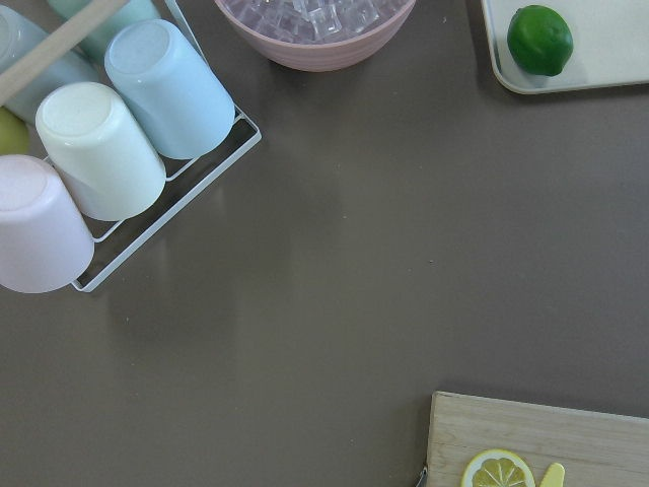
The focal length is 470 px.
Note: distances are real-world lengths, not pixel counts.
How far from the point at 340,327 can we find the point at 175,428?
170mm

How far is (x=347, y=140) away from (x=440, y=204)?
0.11 meters

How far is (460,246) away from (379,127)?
0.460ft

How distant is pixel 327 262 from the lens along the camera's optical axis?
0.44 metres

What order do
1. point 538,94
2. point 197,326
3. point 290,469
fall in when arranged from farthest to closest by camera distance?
point 538,94, point 197,326, point 290,469

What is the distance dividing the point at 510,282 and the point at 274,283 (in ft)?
0.71

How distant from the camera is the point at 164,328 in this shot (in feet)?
1.42

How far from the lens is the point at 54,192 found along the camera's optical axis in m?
0.29

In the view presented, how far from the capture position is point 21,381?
0.43 m

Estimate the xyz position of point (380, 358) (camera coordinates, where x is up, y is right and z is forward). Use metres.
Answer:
(-0.100, 0.050, 0.421)

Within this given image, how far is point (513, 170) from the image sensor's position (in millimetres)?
451

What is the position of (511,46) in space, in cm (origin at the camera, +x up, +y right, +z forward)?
(19.1, 17.9, 45.1)

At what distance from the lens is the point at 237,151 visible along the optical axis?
45.7 centimetres

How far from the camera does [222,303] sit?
0.44 meters

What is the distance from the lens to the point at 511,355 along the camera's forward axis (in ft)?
1.37

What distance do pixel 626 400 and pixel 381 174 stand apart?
0.29 m

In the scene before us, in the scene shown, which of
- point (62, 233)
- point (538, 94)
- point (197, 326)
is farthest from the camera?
point (538, 94)

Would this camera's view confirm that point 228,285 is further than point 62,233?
Yes

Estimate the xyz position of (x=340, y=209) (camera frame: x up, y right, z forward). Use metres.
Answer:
(0.035, 0.015, 0.450)

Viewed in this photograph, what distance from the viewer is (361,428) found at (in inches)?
16.11

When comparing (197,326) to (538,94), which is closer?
(197,326)

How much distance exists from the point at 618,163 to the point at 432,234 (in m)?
0.19
